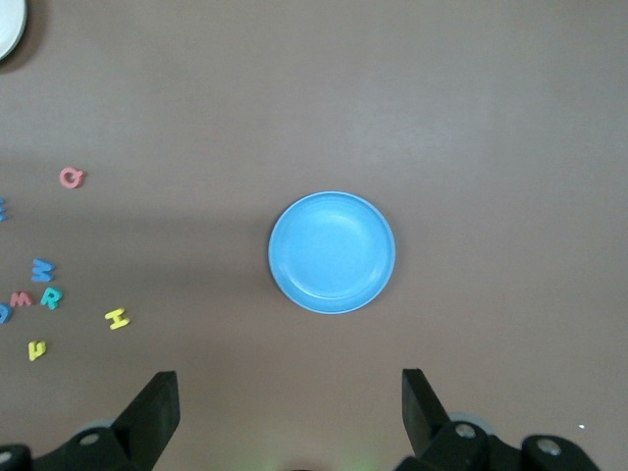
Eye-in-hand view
> Check whether the blue plate @ x=332, y=240 measures more than 0.1 metres from side to side.
1) Yes 2) No
1) Yes
